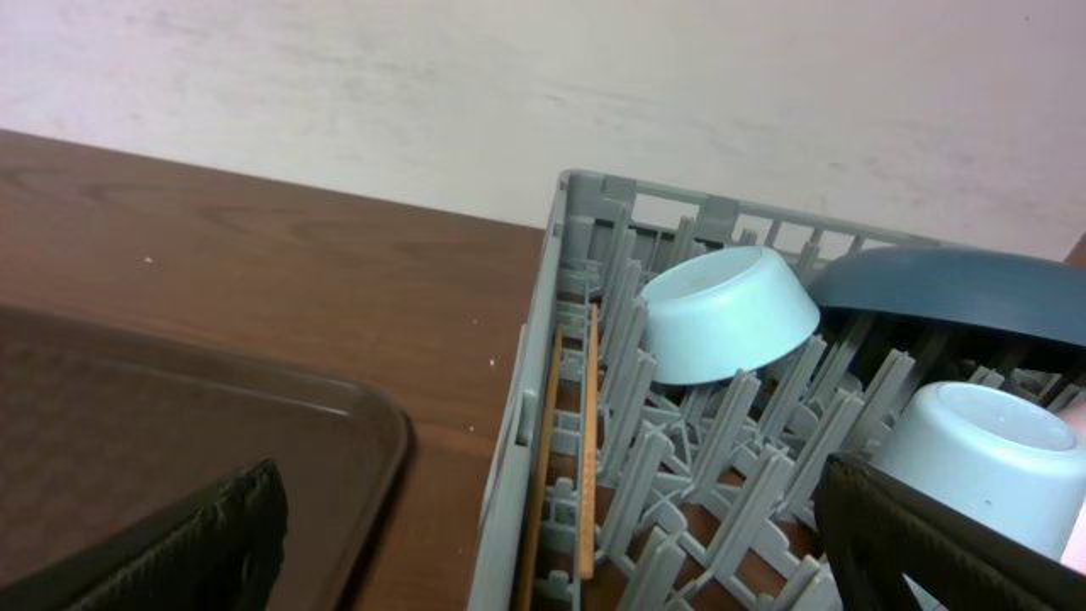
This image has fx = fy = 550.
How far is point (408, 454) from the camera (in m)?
0.314
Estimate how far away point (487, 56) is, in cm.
53.7
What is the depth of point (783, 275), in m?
0.327
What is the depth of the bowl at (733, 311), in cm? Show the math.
Actual span ≈ 9.9 cm
Edges: (642, 341), (801, 288)
Span in the image = √((801 − 642)² + (341 − 288)²) = 168 px
Distance from the camera = focal length × actual span / span in the image = 550 × 9.9 / 168 = 32.4 cm
